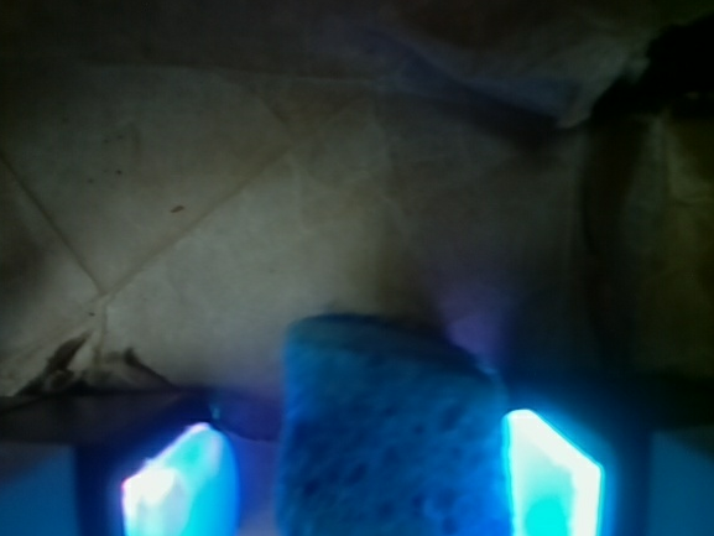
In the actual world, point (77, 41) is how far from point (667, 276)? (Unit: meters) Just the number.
0.111
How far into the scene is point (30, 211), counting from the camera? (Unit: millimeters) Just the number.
61
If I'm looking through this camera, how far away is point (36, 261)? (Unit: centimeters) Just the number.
6.0
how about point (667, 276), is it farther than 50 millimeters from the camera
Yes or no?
Yes
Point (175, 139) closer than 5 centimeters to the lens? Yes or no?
No
